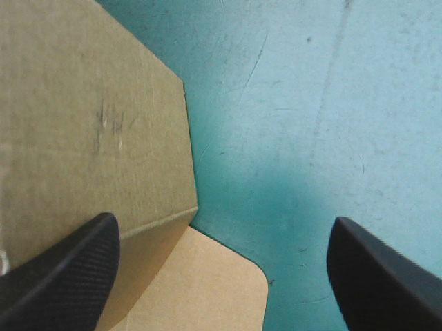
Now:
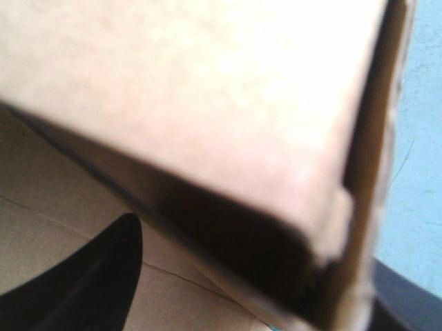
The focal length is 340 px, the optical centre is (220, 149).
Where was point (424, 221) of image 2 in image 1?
[273, 109]
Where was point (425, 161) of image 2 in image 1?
[276, 53]
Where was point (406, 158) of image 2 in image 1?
[260, 54]
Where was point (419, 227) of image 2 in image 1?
[269, 115]
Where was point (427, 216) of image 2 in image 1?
[276, 104]
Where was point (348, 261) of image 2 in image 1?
on the gripper
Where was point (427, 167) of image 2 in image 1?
[277, 58]
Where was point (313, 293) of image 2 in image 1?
on the gripper
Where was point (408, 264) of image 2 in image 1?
[260, 146]
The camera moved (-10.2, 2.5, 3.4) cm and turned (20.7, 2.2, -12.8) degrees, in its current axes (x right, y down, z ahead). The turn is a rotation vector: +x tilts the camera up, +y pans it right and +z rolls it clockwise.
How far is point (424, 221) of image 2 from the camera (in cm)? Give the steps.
In image 1: (273, 109)
Lens distortion: small
With the camera's turn undone = (273, 109) rotated by (-20.7, -2.2, 12.8) degrees = (255, 244)
Parallax in x = 255 - 424 = -169 px
Pixels from centre = 255 - 220 = 35 px
Depth = (focal length * move right - pixels from centre * move ahead) / parallax = (340 * (-10.2) - 35 * 3.4) / (-169) = (-3468 - 119) / (-169) = -3587 / (-169) = 21.2 cm
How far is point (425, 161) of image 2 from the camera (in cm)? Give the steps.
In image 1: (276, 53)
Lens distortion: small
With the camera's turn undone = (276, 53) rotated by (-20.7, -2.2, 12.8) degrees = (267, 190)
Parallax in x = 267 - 425 = -158 px
Pixels from centre = 267 - 220 = 47 px
Depth = (focal length * move right - pixels from centre * move ahead) / parallax = (340 * (-10.2) - 47 * 3.4) / (-158) = (-3468 - 159.8) / (-158) = -3627.8 / (-158) = 23.0 cm
